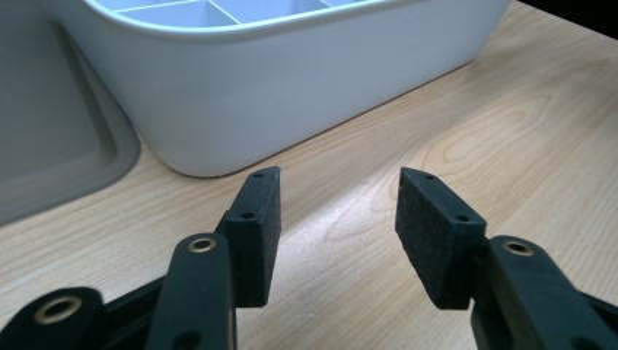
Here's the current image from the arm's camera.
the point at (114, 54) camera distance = 0.113 m
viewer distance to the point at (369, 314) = 0.125 m
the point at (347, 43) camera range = 0.144 m
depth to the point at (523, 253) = 0.063 m
